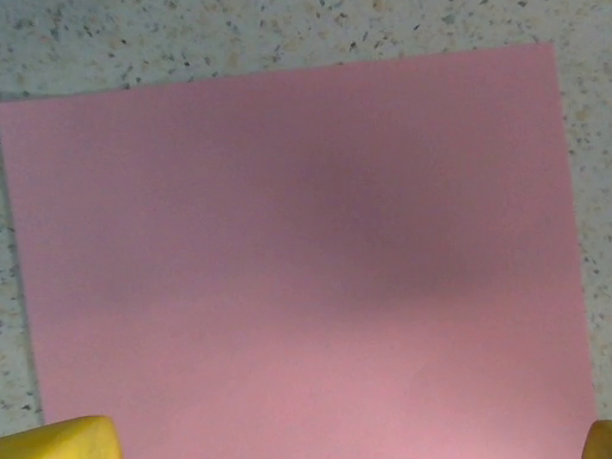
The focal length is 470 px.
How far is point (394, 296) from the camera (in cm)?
16.6
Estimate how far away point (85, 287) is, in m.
0.160
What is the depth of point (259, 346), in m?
0.164
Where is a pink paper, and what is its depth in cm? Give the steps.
Position in the image: (307, 276)
Edge pixels: (36, 359), (581, 301)
Size in pixels = sqrt((581 - 36)^2 + (359 - 301)^2) = 548 px
True size: about 19.5 cm
Depth = focal length * true size / size in pixels = 470 * 19.5 / 548 = 16.7 cm
